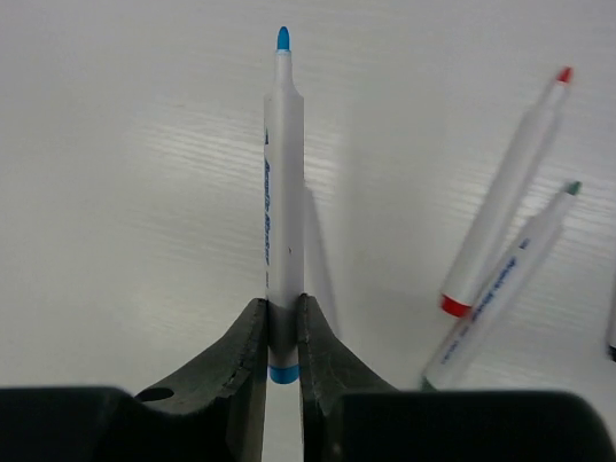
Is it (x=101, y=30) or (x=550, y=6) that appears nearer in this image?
(x=550, y=6)

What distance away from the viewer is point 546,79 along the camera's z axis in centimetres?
19.2

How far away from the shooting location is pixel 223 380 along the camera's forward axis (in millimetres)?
81

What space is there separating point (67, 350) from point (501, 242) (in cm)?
23.3

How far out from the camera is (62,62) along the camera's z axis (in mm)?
242

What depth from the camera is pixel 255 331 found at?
11.0 cm

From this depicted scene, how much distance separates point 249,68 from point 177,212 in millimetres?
80

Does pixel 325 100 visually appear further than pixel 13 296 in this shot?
No

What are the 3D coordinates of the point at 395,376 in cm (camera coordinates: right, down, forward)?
(4.1, 6.8, 20.9)

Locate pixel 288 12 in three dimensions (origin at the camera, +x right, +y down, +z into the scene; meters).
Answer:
(-0.009, -0.102, 0.215)

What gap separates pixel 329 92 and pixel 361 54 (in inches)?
0.86

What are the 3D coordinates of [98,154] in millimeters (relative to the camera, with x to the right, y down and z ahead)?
(-112, -41, 240)

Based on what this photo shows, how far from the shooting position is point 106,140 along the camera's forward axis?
0.782 feet

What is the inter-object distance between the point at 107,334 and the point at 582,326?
0.23 metres

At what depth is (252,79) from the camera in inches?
8.65

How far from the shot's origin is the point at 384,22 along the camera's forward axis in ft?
0.68

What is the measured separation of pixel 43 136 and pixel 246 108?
0.12 metres

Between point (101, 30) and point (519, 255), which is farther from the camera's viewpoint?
point (101, 30)

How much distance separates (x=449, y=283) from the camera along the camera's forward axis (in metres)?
0.20

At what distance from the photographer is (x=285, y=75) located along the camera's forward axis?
0.14 meters

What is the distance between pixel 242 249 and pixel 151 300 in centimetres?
5.8
